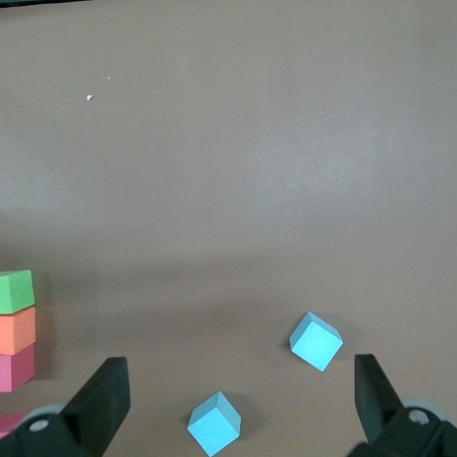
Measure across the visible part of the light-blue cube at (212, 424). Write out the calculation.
Physical size ≈ 7.6 cm
Endpoints: (195, 439), (234, 408)
Apparent size = √((234 − 195)² + (439 − 408)²) = 50 px
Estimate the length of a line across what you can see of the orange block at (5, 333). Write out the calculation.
Physical size ≈ 6.2 cm
Endpoints: (5, 315), (5, 354)
Apparent size = 354 − 315 = 39 px
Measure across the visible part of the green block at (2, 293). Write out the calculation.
Physical size ≈ 6.5 cm
Endpoints: (0, 272), (5, 313)
Apparent size = √((5 − 0)² + (313 − 272)²) = 41 px
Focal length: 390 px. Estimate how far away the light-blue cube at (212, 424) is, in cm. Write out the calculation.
Distance = focal length × physical size / apparent size = 390 × 7.6 / 50 = 59.3 cm
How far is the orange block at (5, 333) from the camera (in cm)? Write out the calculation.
Distance = focal length × physical size / apparent size = 390 × 6.2 / 39 = 62.0 cm
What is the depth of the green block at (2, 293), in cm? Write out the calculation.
Distance = focal length × physical size / apparent size = 390 × 6.5 / 41 = 61.8 cm
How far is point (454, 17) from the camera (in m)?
0.632
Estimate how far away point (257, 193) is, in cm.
64.6
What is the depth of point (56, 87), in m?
0.638
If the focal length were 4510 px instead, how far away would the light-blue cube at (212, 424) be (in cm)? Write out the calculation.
Distance = focal length × physical size / apparent size = 4510 × 7.6 / 50 = 685.5 cm
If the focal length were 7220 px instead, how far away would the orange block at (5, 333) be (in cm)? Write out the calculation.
Distance = focal length × physical size / apparent size = 7220 × 6.2 / 39 = 1147.8 cm
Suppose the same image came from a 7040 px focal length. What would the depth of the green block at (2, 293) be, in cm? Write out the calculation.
Distance = focal length × physical size / apparent size = 7040 × 6.5 / 41 = 1116.1 cm
